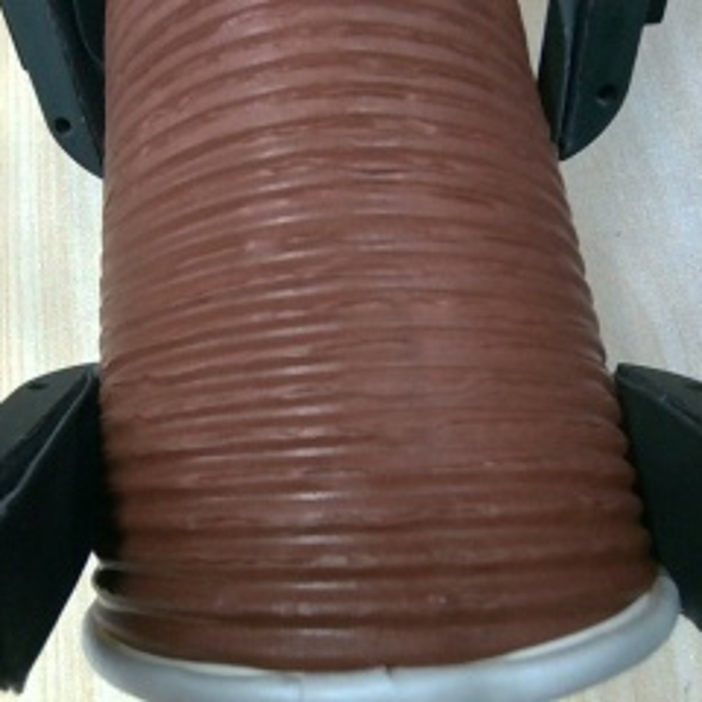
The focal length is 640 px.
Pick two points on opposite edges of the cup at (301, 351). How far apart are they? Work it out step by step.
Actual size ~ 6.3 cm
Opposite edges: (103, 351), (604, 351)
Size in the image = 604 - 103 = 501 px
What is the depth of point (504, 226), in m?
0.072
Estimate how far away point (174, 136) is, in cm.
7.5
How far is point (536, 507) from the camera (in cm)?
6.4
